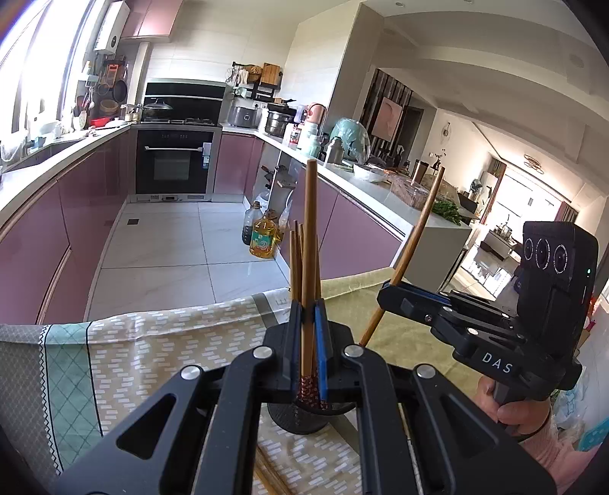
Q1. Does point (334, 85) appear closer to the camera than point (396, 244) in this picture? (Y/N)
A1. N

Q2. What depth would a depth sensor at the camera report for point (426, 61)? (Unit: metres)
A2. Approximately 1.86m

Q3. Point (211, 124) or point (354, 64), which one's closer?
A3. Point (354, 64)

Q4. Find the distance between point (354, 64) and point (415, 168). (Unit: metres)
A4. Approximately 1.06m

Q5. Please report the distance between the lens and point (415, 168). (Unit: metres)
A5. Approximately 1.18m

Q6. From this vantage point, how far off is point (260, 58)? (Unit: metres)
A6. Approximately 2.04m

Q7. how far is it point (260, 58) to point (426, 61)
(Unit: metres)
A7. Approximately 1.98m

